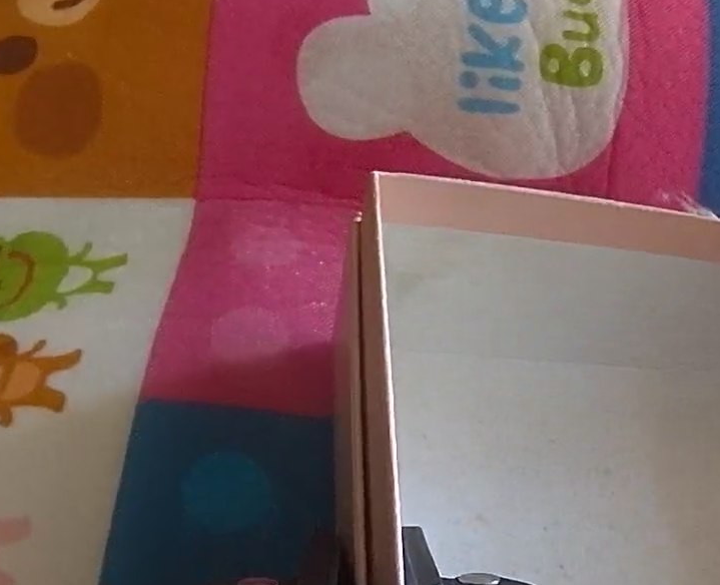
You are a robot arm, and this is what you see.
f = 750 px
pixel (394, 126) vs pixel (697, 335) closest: Pixel (697, 335).
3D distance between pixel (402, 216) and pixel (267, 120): 11.4 cm.
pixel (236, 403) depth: 20.8 cm.
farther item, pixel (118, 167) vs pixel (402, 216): Pixel (118, 167).
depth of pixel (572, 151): 28.1 cm.
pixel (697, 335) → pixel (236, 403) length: 13.6 cm.
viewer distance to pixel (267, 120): 27.5 cm.
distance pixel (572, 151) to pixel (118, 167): 17.3 cm.
